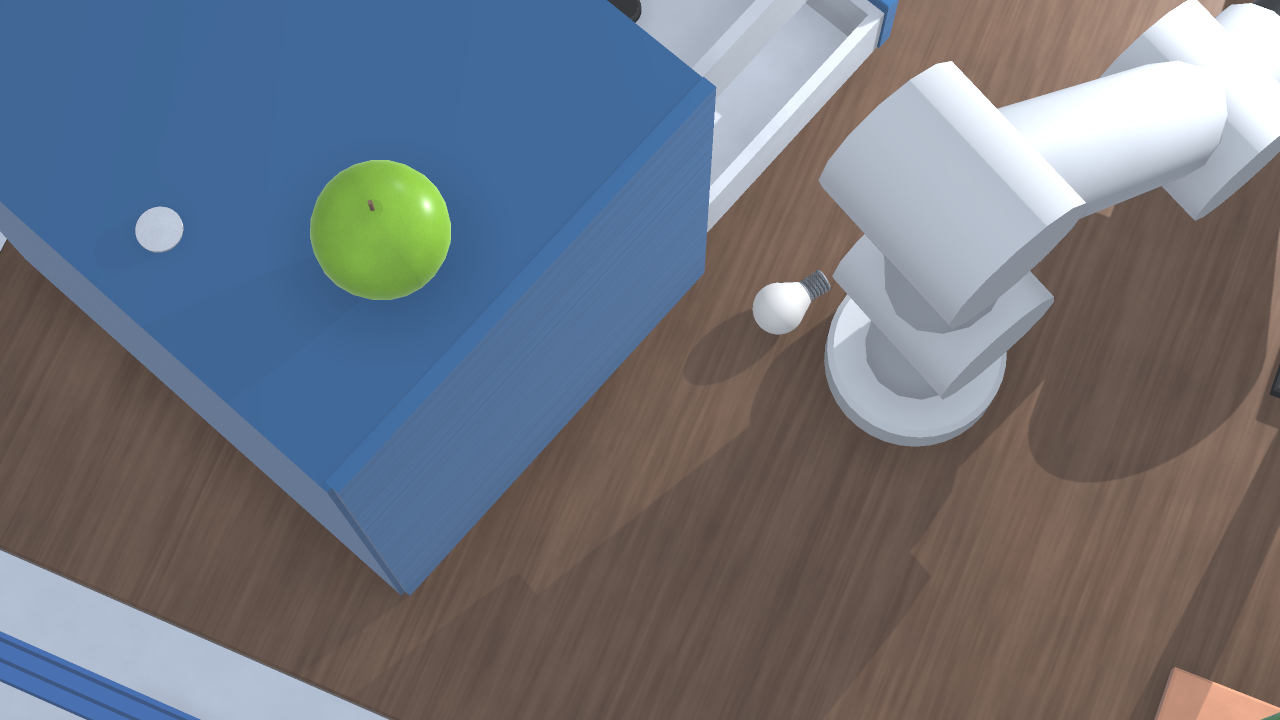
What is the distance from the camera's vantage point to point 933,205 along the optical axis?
105.6 cm

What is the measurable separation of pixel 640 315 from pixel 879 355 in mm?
160

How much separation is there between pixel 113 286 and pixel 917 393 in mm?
545

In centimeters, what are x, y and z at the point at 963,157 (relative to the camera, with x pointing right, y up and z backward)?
(15.8, 9.9, -105.5)

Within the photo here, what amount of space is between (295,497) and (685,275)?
300mm

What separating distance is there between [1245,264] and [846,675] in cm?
40.4

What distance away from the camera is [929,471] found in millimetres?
1466

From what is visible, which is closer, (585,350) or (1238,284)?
(585,350)

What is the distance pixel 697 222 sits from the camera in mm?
1377

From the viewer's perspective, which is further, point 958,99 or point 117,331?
point 117,331

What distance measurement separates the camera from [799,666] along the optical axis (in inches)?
56.35

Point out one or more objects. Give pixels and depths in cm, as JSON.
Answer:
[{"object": "bulb", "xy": [787, 302], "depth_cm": 146.2}]

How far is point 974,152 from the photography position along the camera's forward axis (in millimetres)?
1056

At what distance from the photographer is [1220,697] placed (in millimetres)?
1408

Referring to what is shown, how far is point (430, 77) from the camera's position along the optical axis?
46.70 inches

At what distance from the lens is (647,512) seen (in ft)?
4.79

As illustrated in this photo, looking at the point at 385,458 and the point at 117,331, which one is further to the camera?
the point at 117,331

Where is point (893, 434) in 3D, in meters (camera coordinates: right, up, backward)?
(0.170, -0.050, -1.444)
